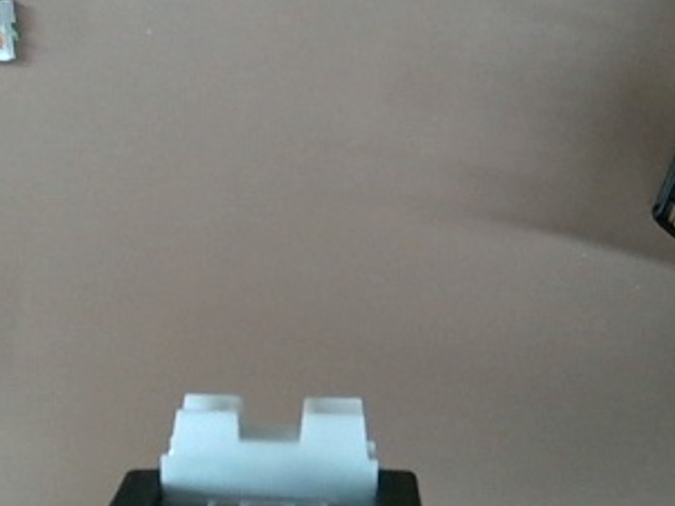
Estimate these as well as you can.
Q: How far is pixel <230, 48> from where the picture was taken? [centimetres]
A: 51.0 centimeters.
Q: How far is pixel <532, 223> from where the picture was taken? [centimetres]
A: 54.6 centimeters.
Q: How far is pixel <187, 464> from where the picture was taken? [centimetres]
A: 14.6 centimeters.
